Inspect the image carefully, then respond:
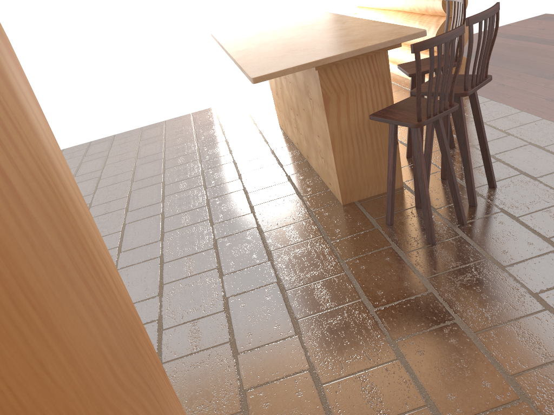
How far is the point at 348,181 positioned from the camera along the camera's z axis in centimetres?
385

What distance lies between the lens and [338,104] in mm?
3568

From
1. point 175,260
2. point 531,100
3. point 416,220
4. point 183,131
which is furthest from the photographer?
point 183,131

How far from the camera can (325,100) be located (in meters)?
3.53

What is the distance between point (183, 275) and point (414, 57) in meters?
4.36

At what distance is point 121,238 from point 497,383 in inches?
128

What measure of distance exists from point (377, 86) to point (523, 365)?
7.08ft

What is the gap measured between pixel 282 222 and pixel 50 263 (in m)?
3.30

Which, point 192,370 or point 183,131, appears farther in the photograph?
point 183,131

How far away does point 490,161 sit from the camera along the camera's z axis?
356 cm

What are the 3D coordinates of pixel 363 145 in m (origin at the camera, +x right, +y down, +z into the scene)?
(0.68, -0.48, 3.75)

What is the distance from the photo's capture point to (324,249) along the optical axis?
3425 mm

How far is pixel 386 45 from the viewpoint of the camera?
310cm

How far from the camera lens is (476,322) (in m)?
2.51

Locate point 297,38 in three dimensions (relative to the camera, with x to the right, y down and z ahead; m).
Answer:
(0.17, -1.40, 3.98)

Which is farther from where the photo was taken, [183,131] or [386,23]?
[183,131]

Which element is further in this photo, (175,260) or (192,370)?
(175,260)

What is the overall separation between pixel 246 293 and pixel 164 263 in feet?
2.95

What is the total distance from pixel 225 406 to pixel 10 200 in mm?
2079

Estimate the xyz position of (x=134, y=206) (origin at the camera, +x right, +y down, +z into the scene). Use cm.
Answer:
(-145, -1, 490)

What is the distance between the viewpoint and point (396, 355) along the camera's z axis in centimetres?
243

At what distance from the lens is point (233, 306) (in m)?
3.09

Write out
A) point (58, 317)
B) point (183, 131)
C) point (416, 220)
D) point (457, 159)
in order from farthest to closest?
point (183, 131), point (457, 159), point (416, 220), point (58, 317)
